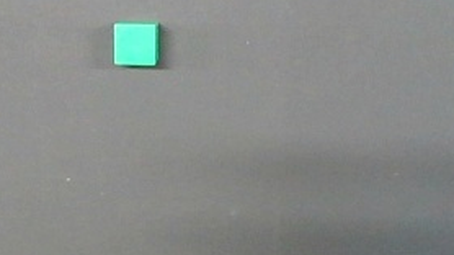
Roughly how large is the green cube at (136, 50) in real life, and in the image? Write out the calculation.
Actual size ~ 3.7 cm
Opposite edges: (136, 23), (136, 66)
Size in the image = 66 - 23 = 43 px
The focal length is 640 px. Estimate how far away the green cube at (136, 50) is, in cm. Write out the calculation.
Distance from the camera = focal length * actual size / size in the image = 640 * 3.7 / 43 = 55.1 cm
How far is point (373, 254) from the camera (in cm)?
60.3
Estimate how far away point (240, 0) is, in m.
0.562
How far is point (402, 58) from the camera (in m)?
0.567
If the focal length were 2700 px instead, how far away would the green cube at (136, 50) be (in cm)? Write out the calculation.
Distance from the camera = focal length * actual size / size in the image = 2700 * 3.7 / 43 = 232.3 cm
